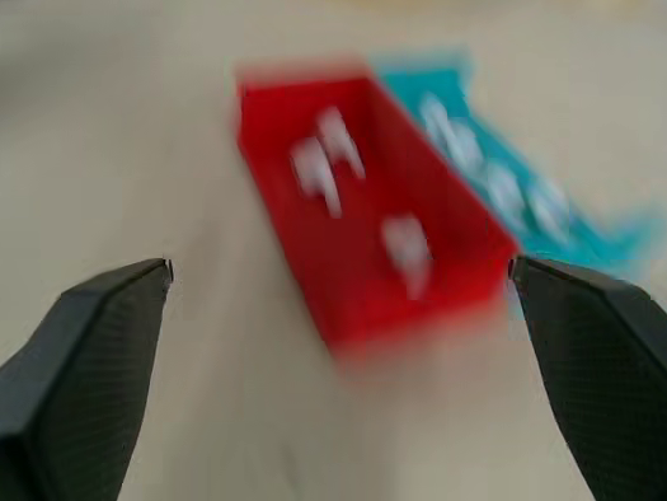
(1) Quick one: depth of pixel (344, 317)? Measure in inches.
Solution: 7.1in
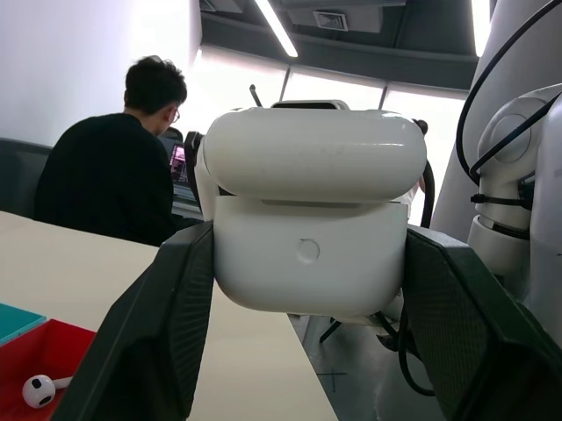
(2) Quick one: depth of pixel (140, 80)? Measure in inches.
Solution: 38.6in
